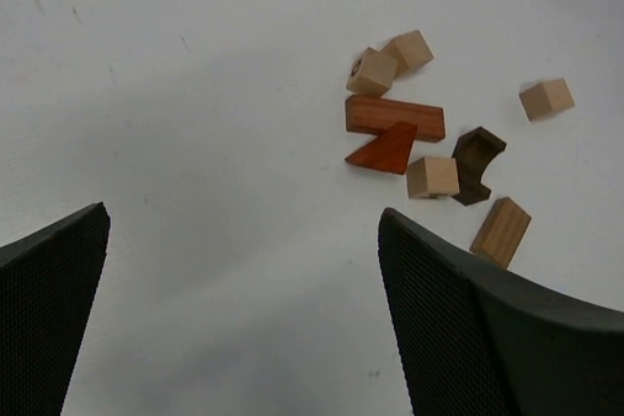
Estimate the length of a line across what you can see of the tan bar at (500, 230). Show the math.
Physical size ≈ 3.5 cm
Edge pixels: (484, 222), (521, 241)
Size in pixels = √((521 - 484)² + (241 - 222)²) = 42 px
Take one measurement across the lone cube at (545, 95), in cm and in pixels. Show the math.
Physical size ≈ 3.4 cm
Edge pixels: (540, 81), (552, 115)
Size in pixels = √((552 - 540)² + (115 - 81)²) = 36 px
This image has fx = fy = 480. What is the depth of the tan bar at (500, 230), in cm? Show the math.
Depth = focal length · physical size / size in pixels = 480 · 3.5 / 42 = 40.0 cm
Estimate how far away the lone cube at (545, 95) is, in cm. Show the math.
Depth = focal length · physical size / size in pixels = 480 · 3.4 / 36 = 45.3 cm
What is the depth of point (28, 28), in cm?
36.3
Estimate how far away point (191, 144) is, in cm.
37.1
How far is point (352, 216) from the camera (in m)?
0.39
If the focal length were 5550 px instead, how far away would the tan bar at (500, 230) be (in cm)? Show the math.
Depth = focal length · physical size / size in pixels = 5550 · 3.5 / 42 = 462.5 cm
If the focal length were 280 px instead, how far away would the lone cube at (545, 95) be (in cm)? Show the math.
Depth = focal length · physical size / size in pixels = 280 · 3.4 / 36 = 26.4 cm
